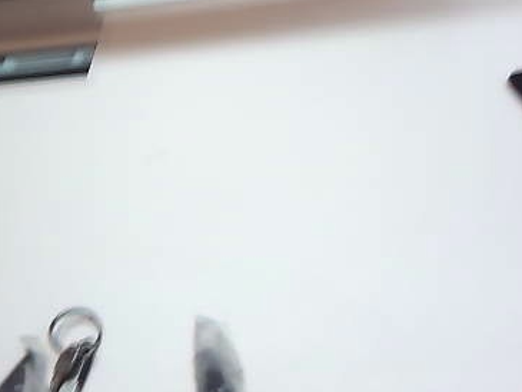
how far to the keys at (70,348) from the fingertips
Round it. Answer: 37 centimetres
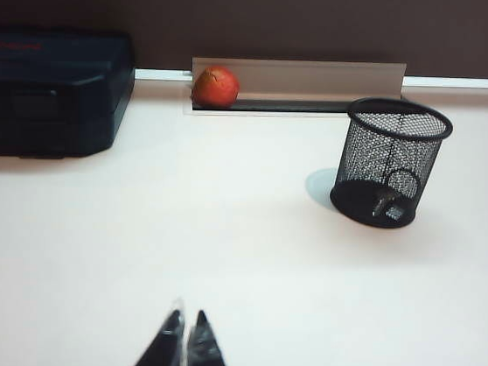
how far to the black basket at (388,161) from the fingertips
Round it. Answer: 30 centimetres
